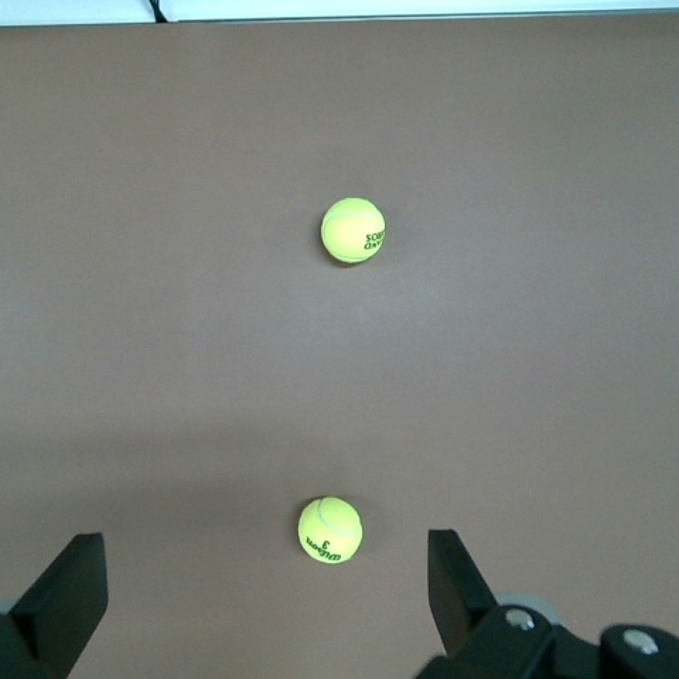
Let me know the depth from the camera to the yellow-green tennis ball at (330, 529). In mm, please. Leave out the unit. 548
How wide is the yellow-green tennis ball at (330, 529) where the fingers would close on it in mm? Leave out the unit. 64
